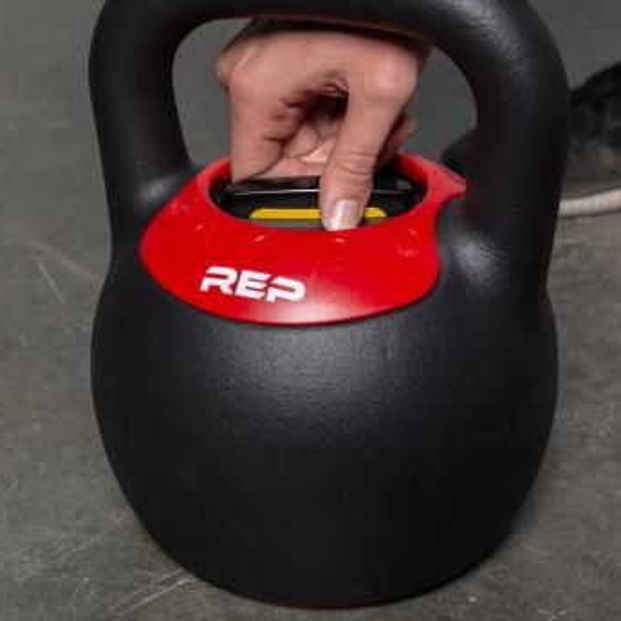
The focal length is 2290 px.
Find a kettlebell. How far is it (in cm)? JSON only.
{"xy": [327, 325], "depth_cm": 94.2}
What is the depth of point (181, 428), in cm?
96.8
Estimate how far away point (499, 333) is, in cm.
96.5
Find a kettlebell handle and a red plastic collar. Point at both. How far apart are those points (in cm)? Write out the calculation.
Kettlebell handle: at (356, 2), depth ≈ 93.0 cm
Red plastic collar: at (293, 255), depth ≈ 95.1 cm
Gap in the image plane ≈ 10.6 cm
Depth gap = 95.1 - 93.0 = 2.1 cm
Total distance = √(gap in the image plane² + depth gap²) = √(10.6² + 2.1²) = 10.8 cm
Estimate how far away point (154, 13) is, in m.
0.97
